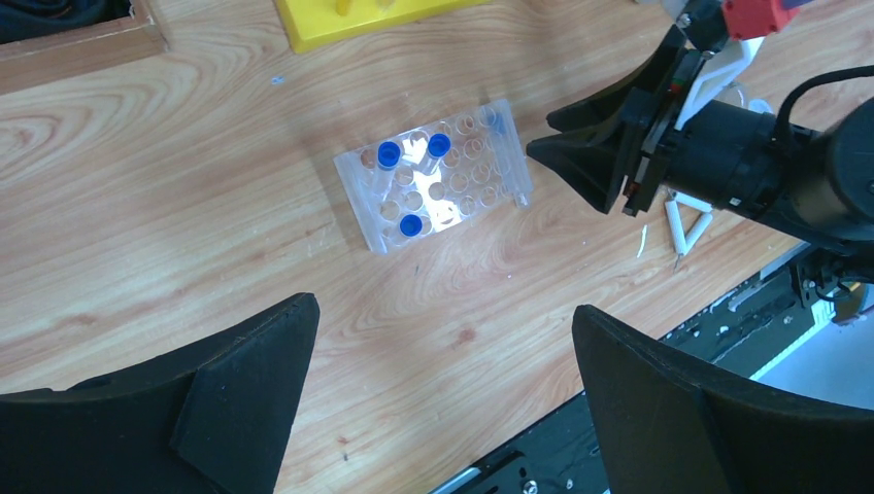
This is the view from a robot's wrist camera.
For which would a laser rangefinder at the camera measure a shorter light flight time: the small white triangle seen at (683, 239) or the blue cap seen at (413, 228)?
The blue cap.
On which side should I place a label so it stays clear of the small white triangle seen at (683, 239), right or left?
Left.
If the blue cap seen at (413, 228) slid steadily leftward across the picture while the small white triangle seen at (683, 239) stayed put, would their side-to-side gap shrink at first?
No.
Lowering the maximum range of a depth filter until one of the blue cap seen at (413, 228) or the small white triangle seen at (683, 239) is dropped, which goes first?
The small white triangle.
